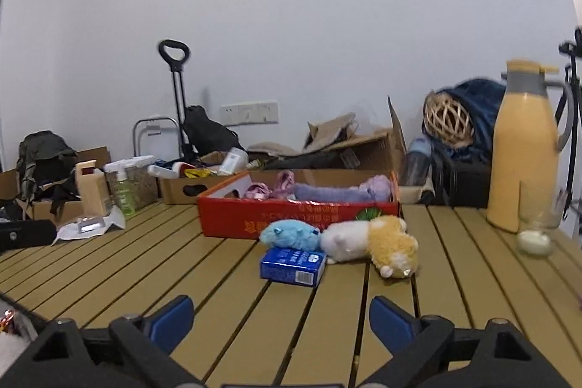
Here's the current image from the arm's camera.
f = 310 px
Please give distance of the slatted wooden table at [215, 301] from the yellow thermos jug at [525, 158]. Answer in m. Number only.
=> 0.525
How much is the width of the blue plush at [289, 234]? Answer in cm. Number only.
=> 3.9
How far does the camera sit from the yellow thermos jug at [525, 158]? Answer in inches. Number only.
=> 15.8
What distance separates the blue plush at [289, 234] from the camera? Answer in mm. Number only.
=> 405
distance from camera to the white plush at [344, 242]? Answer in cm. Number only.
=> 39.6
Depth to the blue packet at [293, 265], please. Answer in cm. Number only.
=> 37.2
